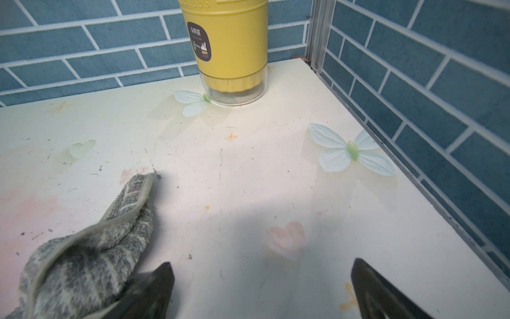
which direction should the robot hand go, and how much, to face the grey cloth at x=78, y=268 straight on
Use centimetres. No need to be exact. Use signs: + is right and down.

(-12, 3)

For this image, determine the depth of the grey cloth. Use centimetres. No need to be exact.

12

